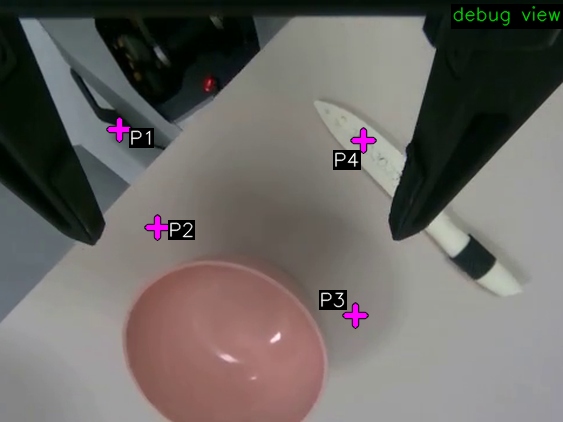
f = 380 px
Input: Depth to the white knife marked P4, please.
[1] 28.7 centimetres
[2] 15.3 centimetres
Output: [1] 28.7 centimetres
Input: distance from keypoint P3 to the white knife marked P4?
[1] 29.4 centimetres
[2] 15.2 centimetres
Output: [2] 15.2 centimetres
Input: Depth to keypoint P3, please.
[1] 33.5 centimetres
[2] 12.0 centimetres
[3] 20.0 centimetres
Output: [1] 33.5 centimetres
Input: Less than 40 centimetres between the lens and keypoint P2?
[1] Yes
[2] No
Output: [1] Yes
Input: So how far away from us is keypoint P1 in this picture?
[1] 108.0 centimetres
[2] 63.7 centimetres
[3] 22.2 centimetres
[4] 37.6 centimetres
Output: [1] 108.0 centimetres
